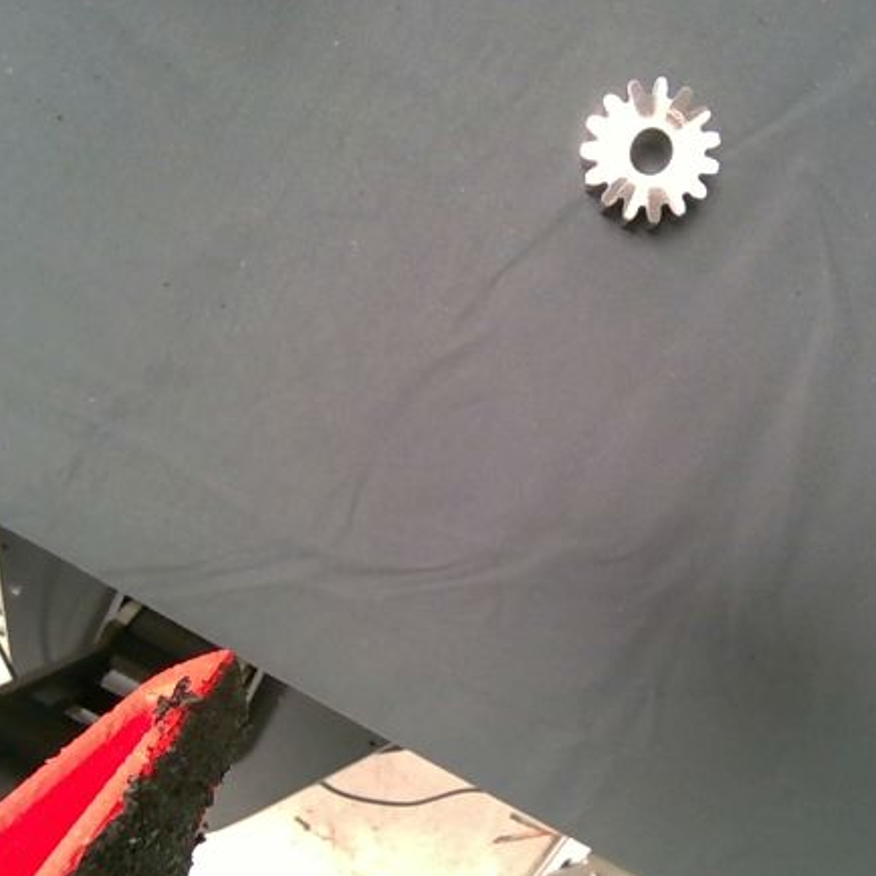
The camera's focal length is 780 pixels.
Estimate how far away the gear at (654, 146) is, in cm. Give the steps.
True span ~ 4.7 cm
Edge pixels: (602, 188), (703, 107)
Span in pixels = sqrt((703 - 602)**2 + (188 - 107)**2) = 129 px
Depth = focal length * true span / span in pixels = 780 * 4.7 / 129 = 28.4 cm
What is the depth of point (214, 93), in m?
0.313
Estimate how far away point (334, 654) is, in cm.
36.8
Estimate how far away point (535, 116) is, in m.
0.311
